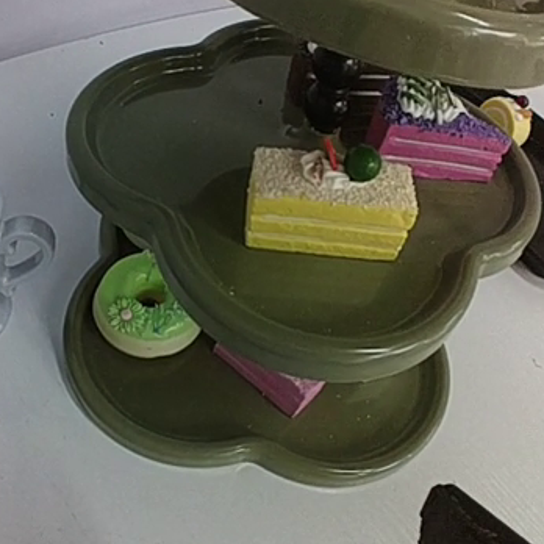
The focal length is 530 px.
Prompt: Does dragging the purple-pink cake at (424,128) leftward take it away from the middle of the image?
a. yes
b. no
Response: b.

Prompt: Cutting the photo along a vertical line between the yellow cake at (305,207) and the purple-pink cake at (424,128), which half, left or right, would the yellow cake at (305,207) end up in?
a. right
b. left
Response: b.

